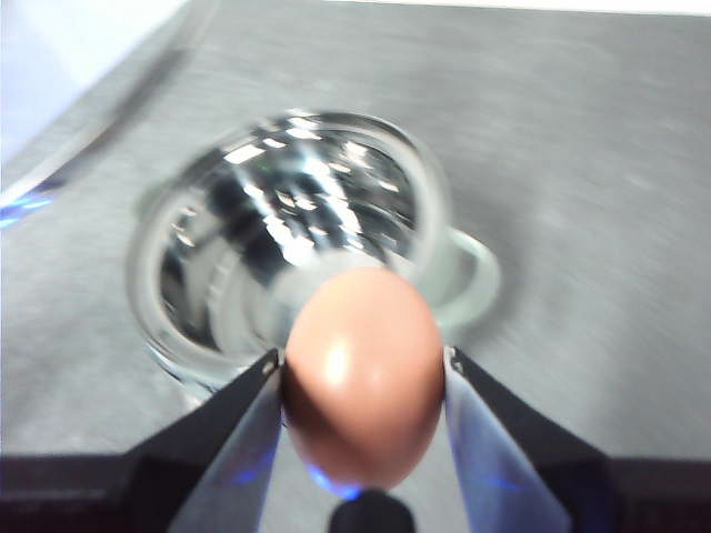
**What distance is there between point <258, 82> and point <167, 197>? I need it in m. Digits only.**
0.380

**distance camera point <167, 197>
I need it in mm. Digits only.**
407

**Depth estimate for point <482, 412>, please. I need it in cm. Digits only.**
9.7

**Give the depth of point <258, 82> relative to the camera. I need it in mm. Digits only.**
725

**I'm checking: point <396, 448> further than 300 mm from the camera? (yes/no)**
No.

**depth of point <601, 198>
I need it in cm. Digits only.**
47.5

